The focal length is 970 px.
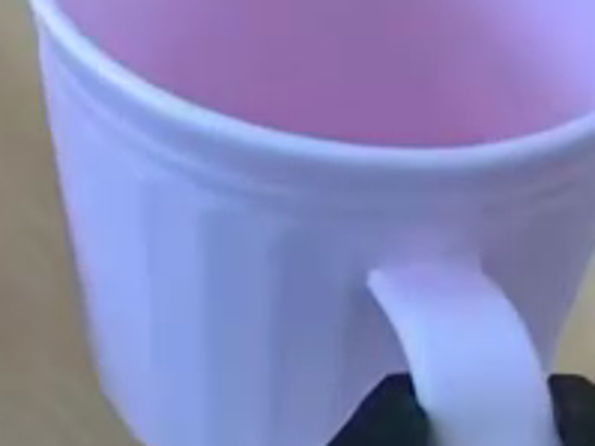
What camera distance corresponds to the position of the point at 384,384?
0.338ft

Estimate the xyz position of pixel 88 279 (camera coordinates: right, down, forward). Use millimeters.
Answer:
(-29, 8, 140)

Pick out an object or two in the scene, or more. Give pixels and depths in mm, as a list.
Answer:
- lilac-pink mug (324,31): 171 mm

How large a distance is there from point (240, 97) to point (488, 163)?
7.7 centimetres

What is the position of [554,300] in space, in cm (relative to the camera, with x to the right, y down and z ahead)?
(3.5, 1.1, 12.8)

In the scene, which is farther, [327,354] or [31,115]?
[31,115]

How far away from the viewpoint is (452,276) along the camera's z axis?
107 mm

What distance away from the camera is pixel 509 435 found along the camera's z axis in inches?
3.59

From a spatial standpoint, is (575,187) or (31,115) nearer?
(575,187)

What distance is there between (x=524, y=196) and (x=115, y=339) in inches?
2.57

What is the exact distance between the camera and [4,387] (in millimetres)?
224

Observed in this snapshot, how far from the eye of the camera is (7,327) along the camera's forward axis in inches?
8.93

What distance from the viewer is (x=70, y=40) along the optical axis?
0.110 meters

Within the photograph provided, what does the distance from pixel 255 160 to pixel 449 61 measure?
77 mm

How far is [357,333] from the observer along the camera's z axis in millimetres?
118

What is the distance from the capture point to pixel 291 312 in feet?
0.384
